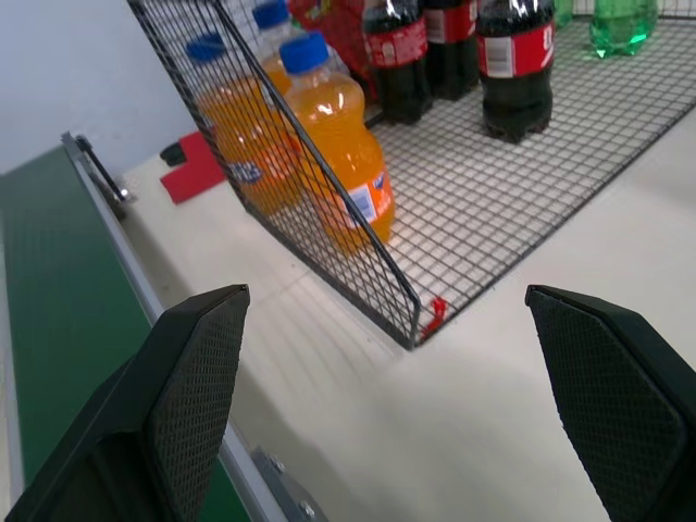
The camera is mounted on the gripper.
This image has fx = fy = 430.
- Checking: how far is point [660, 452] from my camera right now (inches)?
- Around 2.4 in.
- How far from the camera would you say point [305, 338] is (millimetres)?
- Around 309 mm.
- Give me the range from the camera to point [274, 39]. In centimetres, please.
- Around 32.6 cm.
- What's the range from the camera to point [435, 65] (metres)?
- Around 0.449 m.
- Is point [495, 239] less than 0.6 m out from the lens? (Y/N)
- Y.
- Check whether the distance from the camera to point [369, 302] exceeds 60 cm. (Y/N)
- N.
